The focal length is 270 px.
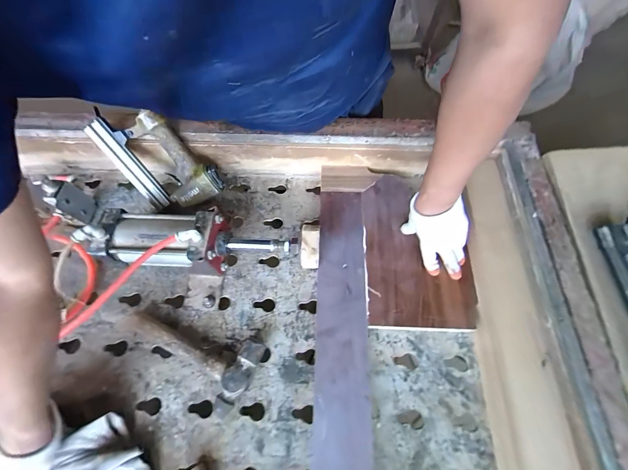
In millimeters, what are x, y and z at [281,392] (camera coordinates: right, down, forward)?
(-56, 272, 473)

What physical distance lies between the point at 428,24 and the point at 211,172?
1.433 meters

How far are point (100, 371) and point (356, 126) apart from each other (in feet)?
2.180

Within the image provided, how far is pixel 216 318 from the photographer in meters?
0.521

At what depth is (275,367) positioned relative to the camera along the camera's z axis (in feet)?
1.600

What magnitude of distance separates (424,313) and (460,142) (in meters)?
0.301

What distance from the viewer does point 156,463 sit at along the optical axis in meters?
0.430

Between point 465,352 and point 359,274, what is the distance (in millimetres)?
234

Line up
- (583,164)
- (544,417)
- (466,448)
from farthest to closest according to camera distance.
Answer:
(583,164)
(466,448)
(544,417)

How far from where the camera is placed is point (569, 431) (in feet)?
1.218

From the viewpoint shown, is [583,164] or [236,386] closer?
[236,386]

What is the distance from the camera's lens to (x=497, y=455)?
426 millimetres

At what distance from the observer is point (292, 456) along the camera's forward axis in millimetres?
435

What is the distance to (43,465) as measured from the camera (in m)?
0.392

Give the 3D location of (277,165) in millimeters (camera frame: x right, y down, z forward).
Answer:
(-81, -154, 604)

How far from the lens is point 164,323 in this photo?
0.508 metres

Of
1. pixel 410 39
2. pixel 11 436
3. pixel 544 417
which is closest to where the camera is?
pixel 11 436

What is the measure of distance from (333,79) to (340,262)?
0.310 meters

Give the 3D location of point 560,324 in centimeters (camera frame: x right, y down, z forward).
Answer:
(37.1, 13.5, 41.1)

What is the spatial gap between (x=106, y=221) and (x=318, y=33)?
477mm

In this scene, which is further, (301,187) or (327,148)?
(301,187)

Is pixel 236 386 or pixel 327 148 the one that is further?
pixel 327 148

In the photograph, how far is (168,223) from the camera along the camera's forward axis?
0.495 meters
